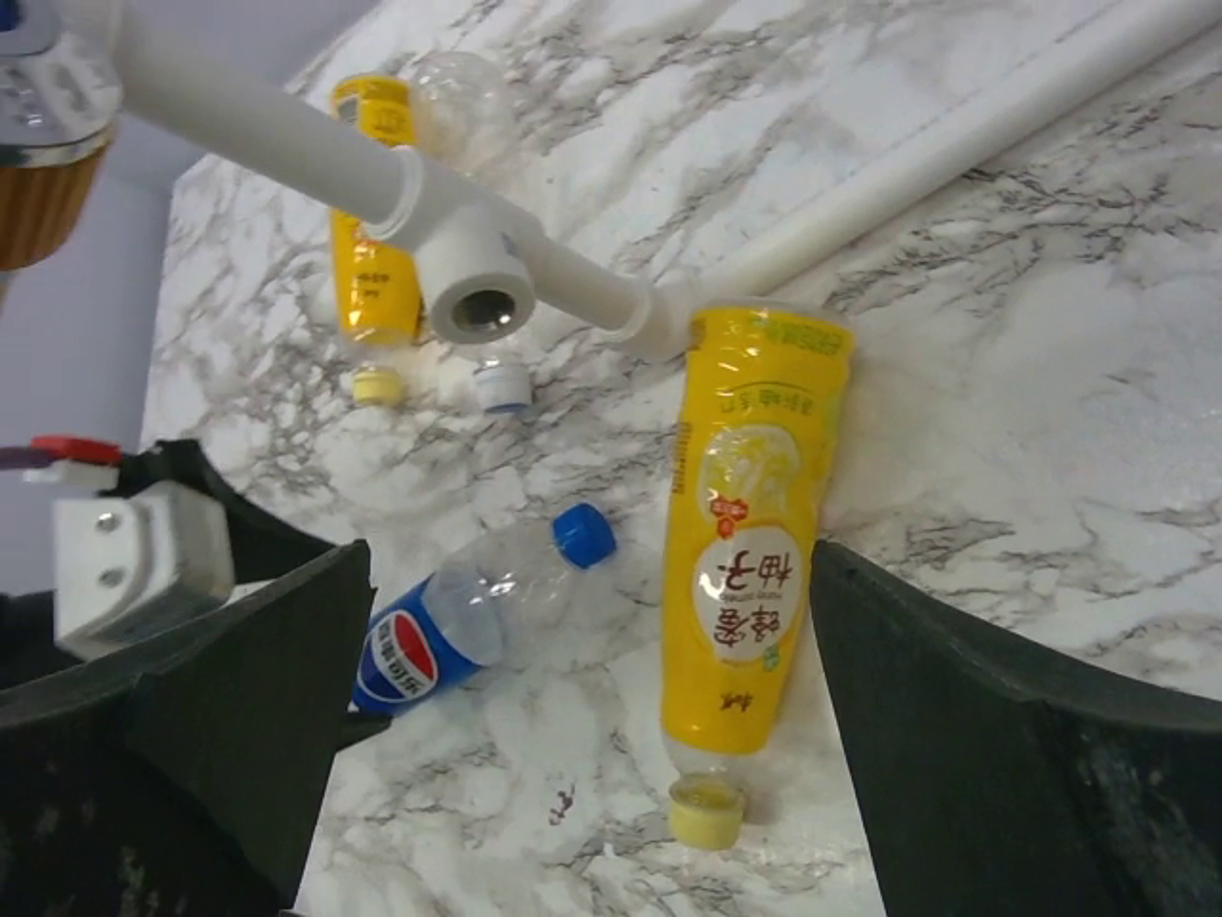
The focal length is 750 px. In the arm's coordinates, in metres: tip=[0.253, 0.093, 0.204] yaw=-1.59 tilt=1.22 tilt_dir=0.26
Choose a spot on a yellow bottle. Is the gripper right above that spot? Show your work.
Yellow bottle: at (766, 367)
Spot straight below the gripper: (898, 606)
Offset right in the image ~ -0.016 m
Offset up in the image ~ 0.084 m
Image right, in the arm's axes = (cos(yaw), sin(yaw)) = (cos(-1.59), sin(-1.59)) = (-0.019, -1.000)
Image up, in the arm's axes = (-sin(yaw), cos(yaw)) = (1.000, -0.019)
Move = offset right * image right + offset up * image up = -0.016 * (-0.019, -1.000) + 0.084 * (1.000, -0.019) = (0.084, 0.014) m
Target = tip + move = (0.253, 0.093) + (0.084, 0.014) = (0.337, 0.107) m
Distance to move = sqrt(0.084**2 + 0.014**2) = 0.085 m
Lined up (within 0.02 m)? 0.085 >= 0.02, so no
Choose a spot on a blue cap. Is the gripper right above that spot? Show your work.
Blue cap: at (583, 533)
Spot straight below the gripper: (898, 606)
Offset right in the image ~ -0.138 m
Offset up in the image ~ 0.040 m
Image right, in the arm's axes = (cos(yaw), sin(yaw)) = (cos(-1.59), sin(-1.59)) = (-0.019, -1.000)
Image up, in the arm's axes = (-sin(yaw), cos(yaw)) = (1.000, -0.019)
Move = offset right * image right + offset up * image up = -0.138 * (-0.019, -1.000) + 0.040 * (1.000, -0.019) = (0.043, 0.137) m
Target = tip + move = (0.253, 0.093) + (0.043, 0.137) = (0.296, 0.230) m
Distance to move = sqrt(0.043**2 + 0.137**2) = 0.144 m
Lined up (within 0.02 m)? 0.144 >= 0.02, so no
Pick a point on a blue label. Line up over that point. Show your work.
Blue label: at (409, 660)
Spot straight below the gripper: (898, 606)
Offset right in the image ~ -0.239 m
Offset up in the image ~ -0.019 m
Image right, in the arm's axes = (cos(yaw), sin(yaw)) = (cos(-1.59), sin(-1.59)) = (-0.019, -1.000)
Image up, in the arm's axes = (-sin(yaw), cos(yaw)) = (1.000, -0.019)
Move = offset right * image right + offset up * image up = -0.239 * (-0.019, -1.000) + (-0.019) * (1.000, -0.019) = (-0.014, 0.239) m
Target = tip + move = (0.253, 0.093) + (-0.014, 0.239) = (0.239, 0.332) m
Distance to move = sqrt((-0.014)**2 + 0.239**2) = 0.239 m
Lined up before moving (within 0.02 m)? 0.239 >= 0.02, so no
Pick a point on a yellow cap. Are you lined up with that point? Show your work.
Yellow cap: at (707, 803)
Spot straight below the gripper: (898, 606)
Offset right in the image ~ -0.076 m
Offset up in the image ~ -0.076 m
Image right, in the arm's axes = (cos(yaw), sin(yaw)) = (cos(-1.59), sin(-1.59)) = (-0.019, -1.000)
Image up, in the arm's axes = (-sin(yaw), cos(yaw)) = (1.000, -0.019)
Move = offset right * image right + offset up * image up = -0.076 * (-0.019, -1.000) + (-0.076) * (1.000, -0.019) = (-0.075, 0.077) m
Target = tip + move = (0.253, 0.093) + (-0.075, 0.077) = (0.178, 0.170) m
Distance to move = sqrt((-0.075)**2 + 0.077**2) = 0.107 m
Lined up (within 0.02 m)? 0.107 >= 0.02, so no
